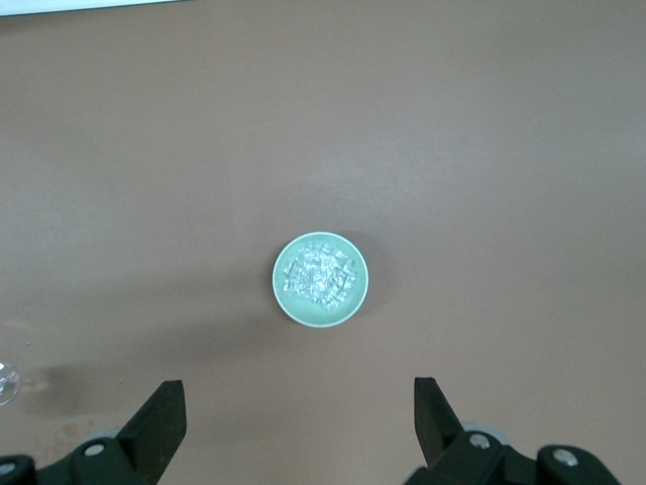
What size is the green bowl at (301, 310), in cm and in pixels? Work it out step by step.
True span ≈ 13.7 cm
Edges: (320, 232), (320, 326)
Span in the image = 326 - 232 = 94 px
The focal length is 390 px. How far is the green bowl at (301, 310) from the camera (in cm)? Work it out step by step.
Depth = focal length * true span / span in the image = 390 * 13.7 / 94 = 56.8 cm
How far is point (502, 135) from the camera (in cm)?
59.4
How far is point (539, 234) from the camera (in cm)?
60.5
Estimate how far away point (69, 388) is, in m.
0.604
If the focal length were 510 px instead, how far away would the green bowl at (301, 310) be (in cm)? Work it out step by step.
Depth = focal length * true span / span in the image = 510 * 13.7 / 94 = 74.3 cm
